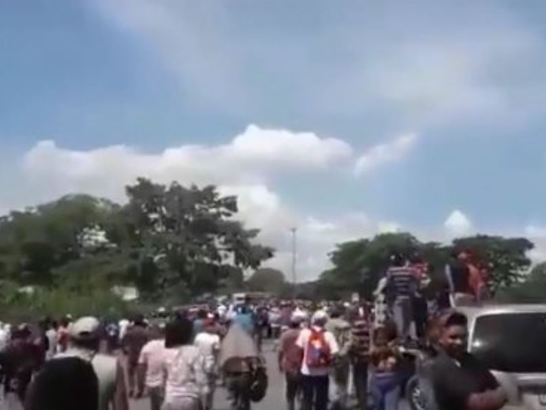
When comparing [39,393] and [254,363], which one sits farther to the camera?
[254,363]

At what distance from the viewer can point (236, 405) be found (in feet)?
58.9

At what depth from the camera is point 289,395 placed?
1975 centimetres

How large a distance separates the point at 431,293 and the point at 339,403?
7.00ft

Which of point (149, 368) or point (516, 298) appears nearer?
point (149, 368)

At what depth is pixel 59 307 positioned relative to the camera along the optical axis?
198 ft

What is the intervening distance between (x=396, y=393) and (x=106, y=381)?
8.25 metres

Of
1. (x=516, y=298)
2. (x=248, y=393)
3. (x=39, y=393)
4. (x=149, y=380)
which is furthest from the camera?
(x=516, y=298)

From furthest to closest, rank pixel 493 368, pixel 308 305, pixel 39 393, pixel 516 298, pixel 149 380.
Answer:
pixel 308 305
pixel 516 298
pixel 149 380
pixel 493 368
pixel 39 393

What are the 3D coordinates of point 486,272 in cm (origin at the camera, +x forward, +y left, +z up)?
(2228, -349, -110)

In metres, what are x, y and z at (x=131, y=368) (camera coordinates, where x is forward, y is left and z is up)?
(23.60, 2.45, -2.84)

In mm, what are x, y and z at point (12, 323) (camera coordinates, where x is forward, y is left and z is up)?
(46387, 8869, -4022)

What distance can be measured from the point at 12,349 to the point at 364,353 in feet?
20.0

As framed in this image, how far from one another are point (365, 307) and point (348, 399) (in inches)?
288

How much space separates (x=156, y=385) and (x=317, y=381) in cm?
472

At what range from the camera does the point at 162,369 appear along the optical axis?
13483 mm

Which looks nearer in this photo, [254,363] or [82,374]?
[82,374]

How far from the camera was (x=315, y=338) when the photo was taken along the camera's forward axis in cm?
1885

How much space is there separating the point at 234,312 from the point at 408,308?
10.3m

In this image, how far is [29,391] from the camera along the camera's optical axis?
6560 millimetres

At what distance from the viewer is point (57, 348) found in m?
23.1

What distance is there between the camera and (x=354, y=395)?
69.8 feet

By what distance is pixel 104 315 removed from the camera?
52.2 m
